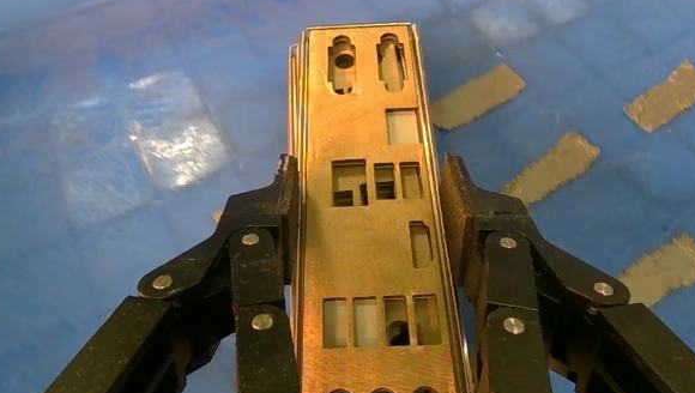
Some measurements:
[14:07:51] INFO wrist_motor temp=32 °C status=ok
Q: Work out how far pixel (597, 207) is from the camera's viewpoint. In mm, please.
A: 194
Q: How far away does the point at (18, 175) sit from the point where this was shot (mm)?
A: 208
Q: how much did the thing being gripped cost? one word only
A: unknown
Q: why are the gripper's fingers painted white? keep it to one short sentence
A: they aren't white, the gripper's fingers are black.
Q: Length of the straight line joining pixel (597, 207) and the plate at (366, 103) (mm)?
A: 95
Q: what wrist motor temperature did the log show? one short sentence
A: the log showed a wrist motor temperature of 32 °C.
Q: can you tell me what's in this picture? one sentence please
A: a black two-fingered gripper is holding a long gold-coloured metal piece with cutouts, above a shiny blue surface with strips of tape on it.
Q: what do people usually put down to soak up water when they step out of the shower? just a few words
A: a bath mat
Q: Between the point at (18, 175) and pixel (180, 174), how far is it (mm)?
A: 66
